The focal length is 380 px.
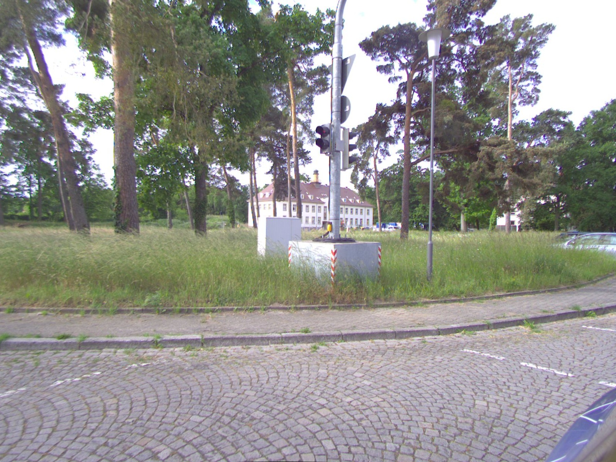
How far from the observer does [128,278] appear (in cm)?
659

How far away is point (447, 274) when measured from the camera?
8861 mm

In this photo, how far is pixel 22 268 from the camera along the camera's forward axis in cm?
673

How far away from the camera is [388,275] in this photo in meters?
7.92

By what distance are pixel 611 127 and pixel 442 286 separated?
8589 centimetres

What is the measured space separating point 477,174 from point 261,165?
4507cm

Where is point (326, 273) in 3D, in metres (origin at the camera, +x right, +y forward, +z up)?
(0.32, 7.05, -0.76)

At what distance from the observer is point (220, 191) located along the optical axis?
205 feet

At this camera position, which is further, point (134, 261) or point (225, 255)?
point (225, 255)

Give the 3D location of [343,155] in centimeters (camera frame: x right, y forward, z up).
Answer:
(75, 829, 156)

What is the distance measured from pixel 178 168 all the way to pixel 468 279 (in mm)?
13708

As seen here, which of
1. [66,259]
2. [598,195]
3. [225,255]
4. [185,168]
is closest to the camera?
[66,259]

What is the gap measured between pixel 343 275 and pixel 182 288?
291 centimetres

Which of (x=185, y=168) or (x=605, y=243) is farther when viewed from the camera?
(x=185, y=168)

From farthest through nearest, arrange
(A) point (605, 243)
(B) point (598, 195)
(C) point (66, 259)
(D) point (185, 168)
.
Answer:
(B) point (598, 195), (D) point (185, 168), (A) point (605, 243), (C) point (66, 259)

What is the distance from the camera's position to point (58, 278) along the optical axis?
6.71 metres

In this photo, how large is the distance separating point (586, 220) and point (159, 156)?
86.2 metres

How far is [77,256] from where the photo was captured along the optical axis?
6897 millimetres

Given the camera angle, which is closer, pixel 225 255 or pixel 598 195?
pixel 225 255

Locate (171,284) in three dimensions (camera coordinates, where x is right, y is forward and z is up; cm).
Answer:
(-249, 682, -94)

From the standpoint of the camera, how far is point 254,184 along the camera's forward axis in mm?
54519

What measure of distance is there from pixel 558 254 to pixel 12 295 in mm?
12483

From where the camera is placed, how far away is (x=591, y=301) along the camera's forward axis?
8199 mm
